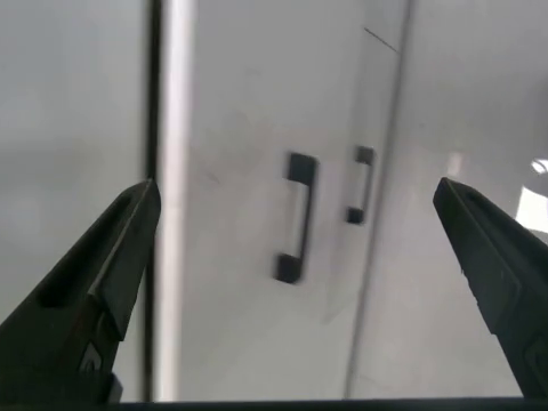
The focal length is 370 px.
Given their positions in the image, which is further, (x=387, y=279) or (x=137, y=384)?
(x=387, y=279)

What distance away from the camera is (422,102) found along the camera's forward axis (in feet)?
2.080

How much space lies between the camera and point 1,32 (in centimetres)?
16.1

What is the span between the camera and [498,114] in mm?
575

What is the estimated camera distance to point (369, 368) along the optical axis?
74.8 cm

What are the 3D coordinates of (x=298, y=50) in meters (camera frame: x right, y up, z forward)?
(0.021, 0.133, 0.324)

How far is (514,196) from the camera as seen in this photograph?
57.5 cm

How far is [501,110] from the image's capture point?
57.2 cm

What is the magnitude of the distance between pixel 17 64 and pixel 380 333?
714 mm

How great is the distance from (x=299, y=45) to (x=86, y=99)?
0.195 meters

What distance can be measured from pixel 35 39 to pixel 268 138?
0.580 ft

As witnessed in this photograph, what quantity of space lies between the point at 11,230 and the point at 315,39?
11.18 inches

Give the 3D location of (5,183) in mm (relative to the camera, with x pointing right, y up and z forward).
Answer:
(-125, 10, 172)

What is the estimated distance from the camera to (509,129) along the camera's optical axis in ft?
1.864

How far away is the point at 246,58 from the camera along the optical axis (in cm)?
27.1

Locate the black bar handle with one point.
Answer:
(301, 169)

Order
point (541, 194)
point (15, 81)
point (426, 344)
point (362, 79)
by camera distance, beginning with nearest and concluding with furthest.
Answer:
point (15, 81)
point (362, 79)
point (541, 194)
point (426, 344)

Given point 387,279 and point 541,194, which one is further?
point 387,279
